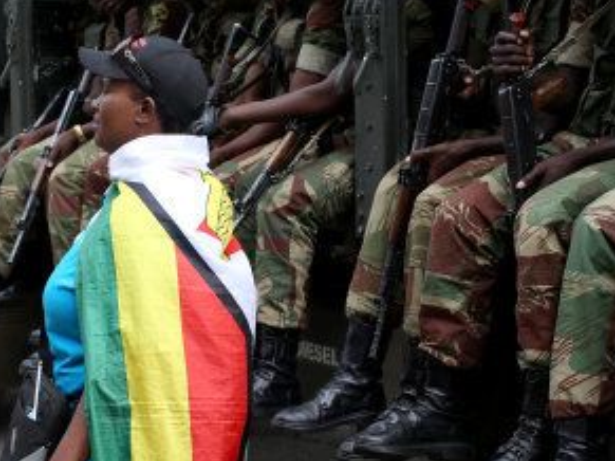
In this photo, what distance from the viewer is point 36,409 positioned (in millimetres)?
2580

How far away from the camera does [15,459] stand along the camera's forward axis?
8.56 ft

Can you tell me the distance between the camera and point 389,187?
3.62 metres

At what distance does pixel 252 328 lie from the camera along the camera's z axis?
2546 mm

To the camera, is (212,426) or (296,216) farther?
(296,216)

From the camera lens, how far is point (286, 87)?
4.65 meters

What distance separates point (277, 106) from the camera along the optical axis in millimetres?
4213

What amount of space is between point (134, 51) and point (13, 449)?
2.45ft

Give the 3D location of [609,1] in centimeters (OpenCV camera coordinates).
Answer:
(74, -56, 357)

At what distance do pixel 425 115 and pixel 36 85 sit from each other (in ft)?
8.27

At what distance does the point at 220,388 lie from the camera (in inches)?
95.8

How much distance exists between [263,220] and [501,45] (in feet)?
2.90

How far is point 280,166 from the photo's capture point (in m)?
4.14

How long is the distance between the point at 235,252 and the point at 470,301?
847 mm

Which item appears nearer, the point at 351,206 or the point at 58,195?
the point at 351,206

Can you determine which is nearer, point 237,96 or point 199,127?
point 199,127

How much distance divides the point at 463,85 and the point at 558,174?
0.57 meters

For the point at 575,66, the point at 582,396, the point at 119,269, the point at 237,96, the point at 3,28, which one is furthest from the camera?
the point at 3,28

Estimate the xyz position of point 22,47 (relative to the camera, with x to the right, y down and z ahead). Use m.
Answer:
(-1.11, -0.71, 5.67)

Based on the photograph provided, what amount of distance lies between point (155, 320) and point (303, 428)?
131cm

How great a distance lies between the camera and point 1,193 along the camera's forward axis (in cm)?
526

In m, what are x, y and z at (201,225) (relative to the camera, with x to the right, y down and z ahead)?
(-0.18, -0.01, 2.48)

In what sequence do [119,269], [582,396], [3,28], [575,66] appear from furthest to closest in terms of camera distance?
[3,28] → [575,66] → [582,396] → [119,269]
